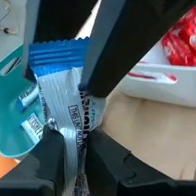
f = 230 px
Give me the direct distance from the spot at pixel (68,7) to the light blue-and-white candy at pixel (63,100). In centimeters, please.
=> around 5.3 cm
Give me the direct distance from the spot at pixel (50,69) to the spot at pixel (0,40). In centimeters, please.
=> around 271.5 cm
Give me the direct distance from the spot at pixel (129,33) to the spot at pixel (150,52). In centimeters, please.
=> around 30.5 cm
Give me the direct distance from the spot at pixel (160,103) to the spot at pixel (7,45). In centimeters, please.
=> around 236.9 cm
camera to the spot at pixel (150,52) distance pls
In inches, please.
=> around 14.5 in
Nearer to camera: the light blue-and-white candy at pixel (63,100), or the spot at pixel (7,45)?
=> the light blue-and-white candy at pixel (63,100)
